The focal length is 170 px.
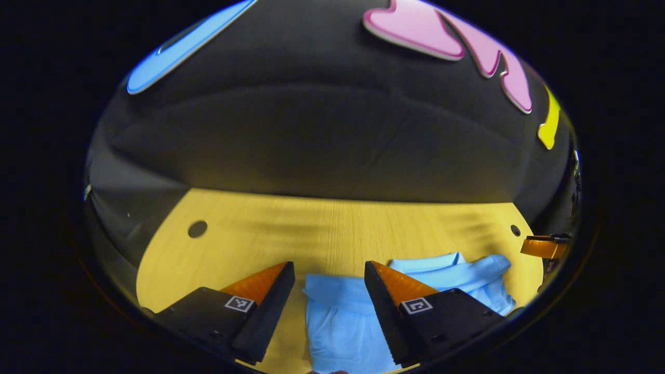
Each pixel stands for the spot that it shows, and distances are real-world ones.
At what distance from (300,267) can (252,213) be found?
16.8 centimetres

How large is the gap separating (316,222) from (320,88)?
25.4cm

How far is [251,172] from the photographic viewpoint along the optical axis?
0.28m

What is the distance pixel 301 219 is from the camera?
0.31m

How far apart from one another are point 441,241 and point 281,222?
32.3 centimetres

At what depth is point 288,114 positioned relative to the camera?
0.19 meters

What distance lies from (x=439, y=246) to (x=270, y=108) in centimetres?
38.3

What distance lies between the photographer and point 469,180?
252 millimetres

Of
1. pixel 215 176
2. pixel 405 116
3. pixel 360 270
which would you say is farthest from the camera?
pixel 215 176

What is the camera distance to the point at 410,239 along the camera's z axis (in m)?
0.28

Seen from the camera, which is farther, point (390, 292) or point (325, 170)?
point (325, 170)

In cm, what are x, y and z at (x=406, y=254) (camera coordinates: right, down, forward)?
(12.9, 12.7, 25.0)

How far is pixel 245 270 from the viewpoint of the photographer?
0.712ft

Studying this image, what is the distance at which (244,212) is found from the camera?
32.2cm

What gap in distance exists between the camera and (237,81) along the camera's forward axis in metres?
0.14

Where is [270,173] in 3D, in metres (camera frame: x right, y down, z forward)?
(-0.110, -0.036, 0.284)

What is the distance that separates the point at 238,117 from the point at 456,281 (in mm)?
455

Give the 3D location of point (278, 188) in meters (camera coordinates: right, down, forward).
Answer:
(-0.107, -0.006, 0.322)

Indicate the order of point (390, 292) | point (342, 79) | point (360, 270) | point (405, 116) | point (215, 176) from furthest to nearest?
point (215, 176) → point (360, 270) → point (405, 116) → point (342, 79) → point (390, 292)

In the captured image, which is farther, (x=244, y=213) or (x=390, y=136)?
(x=244, y=213)

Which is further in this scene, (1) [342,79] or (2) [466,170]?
(2) [466,170]

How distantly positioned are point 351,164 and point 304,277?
0.698 feet

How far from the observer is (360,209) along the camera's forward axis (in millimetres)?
339
